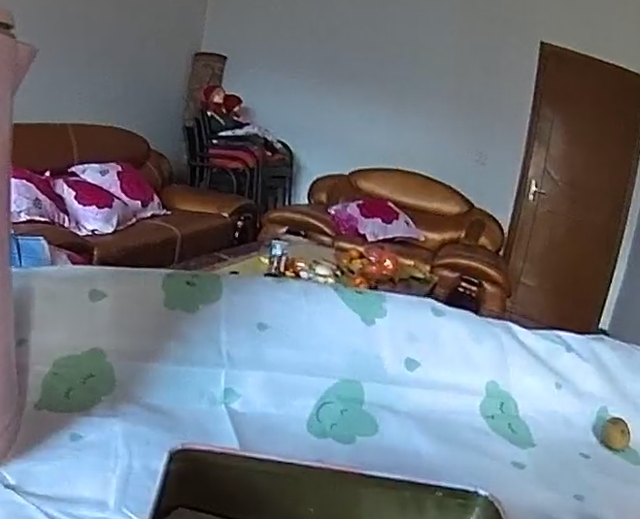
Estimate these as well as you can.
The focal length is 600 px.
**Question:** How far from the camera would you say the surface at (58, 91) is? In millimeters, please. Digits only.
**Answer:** 3182

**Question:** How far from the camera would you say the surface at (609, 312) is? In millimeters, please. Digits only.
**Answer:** 4229

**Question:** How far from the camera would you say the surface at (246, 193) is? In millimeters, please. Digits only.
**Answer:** 4181

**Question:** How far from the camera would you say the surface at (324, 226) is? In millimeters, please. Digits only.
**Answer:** 3622

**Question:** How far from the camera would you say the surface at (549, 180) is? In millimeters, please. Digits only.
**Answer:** 4235

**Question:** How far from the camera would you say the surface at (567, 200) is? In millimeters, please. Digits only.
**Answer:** 4222

